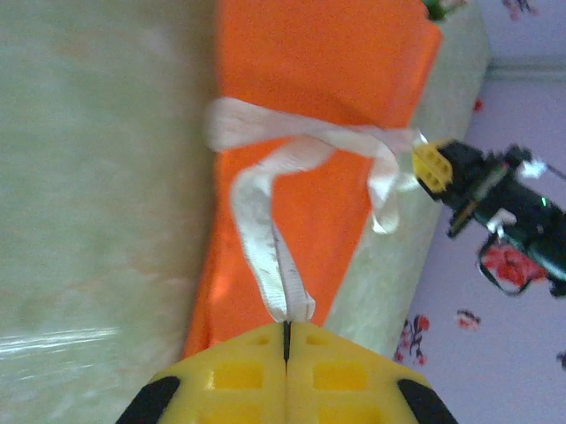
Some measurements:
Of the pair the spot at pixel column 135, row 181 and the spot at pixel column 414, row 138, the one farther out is the spot at pixel column 414, row 138.
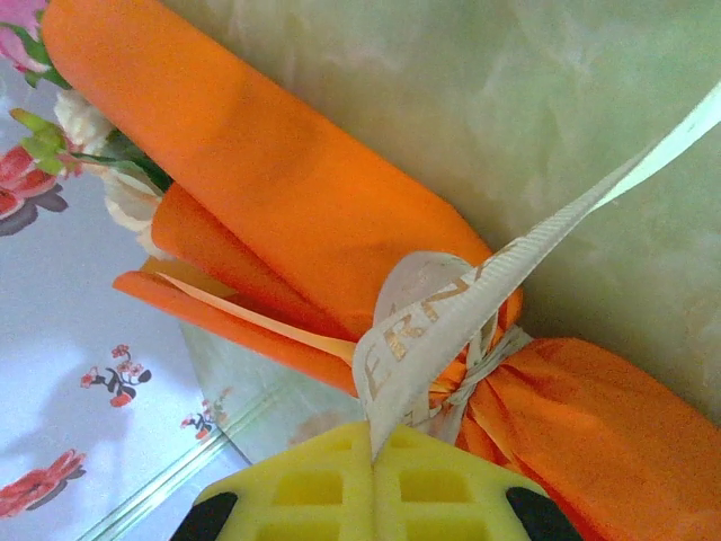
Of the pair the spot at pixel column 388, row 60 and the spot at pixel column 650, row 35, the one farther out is the spot at pixel column 388, row 60.
